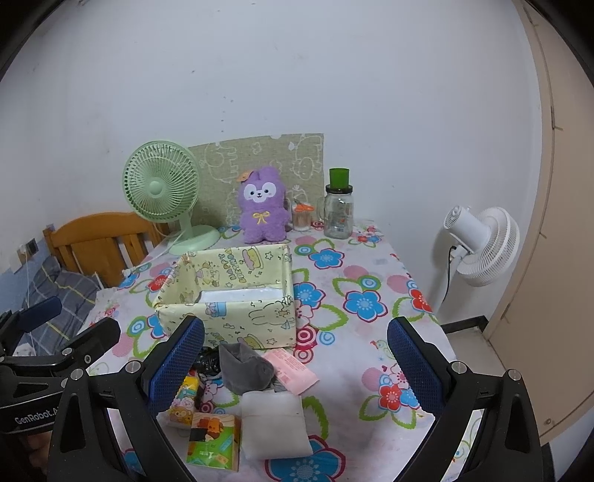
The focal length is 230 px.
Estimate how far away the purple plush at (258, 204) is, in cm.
65.3
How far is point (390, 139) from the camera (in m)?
0.607
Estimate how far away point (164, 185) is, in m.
0.457
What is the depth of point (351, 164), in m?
0.653
